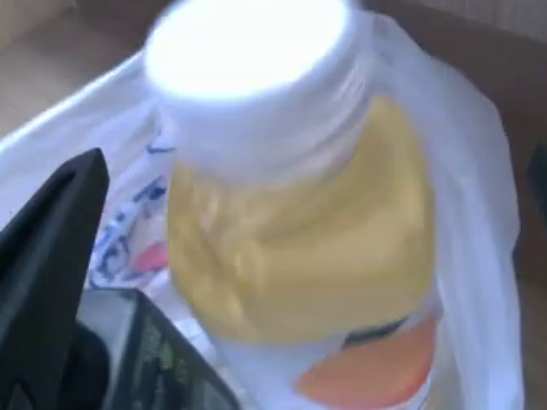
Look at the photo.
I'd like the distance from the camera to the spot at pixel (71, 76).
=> Roughly 17.4 inches from the viewpoint.
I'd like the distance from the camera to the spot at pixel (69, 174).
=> Roughly 4.2 inches from the viewpoint.
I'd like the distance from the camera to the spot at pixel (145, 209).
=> Roughly 10.4 inches from the viewpoint.
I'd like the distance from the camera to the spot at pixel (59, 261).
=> Roughly 3.7 inches from the viewpoint.
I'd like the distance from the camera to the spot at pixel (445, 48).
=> Roughly 14.2 inches from the viewpoint.
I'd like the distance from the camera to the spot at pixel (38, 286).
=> Roughly 3.4 inches from the viewpoint.
